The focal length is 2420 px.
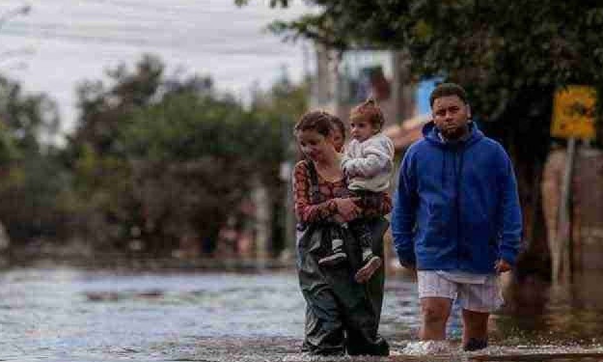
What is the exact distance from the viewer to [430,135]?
14101 mm

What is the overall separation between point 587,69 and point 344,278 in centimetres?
914

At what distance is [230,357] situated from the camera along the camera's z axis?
1514 centimetres

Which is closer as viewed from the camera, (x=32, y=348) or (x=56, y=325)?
(x=32, y=348)

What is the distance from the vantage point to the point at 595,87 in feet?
76.2

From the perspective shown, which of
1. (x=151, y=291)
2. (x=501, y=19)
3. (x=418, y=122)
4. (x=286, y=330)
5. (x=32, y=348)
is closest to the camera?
(x=32, y=348)

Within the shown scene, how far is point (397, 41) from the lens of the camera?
110ft

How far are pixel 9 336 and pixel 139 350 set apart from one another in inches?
117

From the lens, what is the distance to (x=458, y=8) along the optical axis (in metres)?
26.0

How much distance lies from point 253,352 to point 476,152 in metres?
2.63

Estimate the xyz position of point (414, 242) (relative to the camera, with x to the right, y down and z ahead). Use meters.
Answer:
(0.66, 0.36, 14.24)

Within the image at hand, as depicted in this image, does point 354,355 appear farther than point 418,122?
No

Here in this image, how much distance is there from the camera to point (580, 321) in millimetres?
20448

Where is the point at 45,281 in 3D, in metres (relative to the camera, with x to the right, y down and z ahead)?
(-4.43, 1.74, 41.89)

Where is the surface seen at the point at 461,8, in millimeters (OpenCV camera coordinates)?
(1716, -1850, 25870)

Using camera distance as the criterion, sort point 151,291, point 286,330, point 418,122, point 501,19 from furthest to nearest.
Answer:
point 418,122 > point 151,291 > point 501,19 > point 286,330

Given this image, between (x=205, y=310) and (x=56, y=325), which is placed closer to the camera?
(x=56, y=325)

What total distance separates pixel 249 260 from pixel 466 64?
4463 cm

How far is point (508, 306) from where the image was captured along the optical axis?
80.4 ft

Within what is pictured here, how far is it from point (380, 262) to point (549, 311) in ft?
29.6

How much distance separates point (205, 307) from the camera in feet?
87.5

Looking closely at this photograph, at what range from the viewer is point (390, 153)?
14.0 metres

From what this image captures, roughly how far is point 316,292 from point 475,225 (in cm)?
108
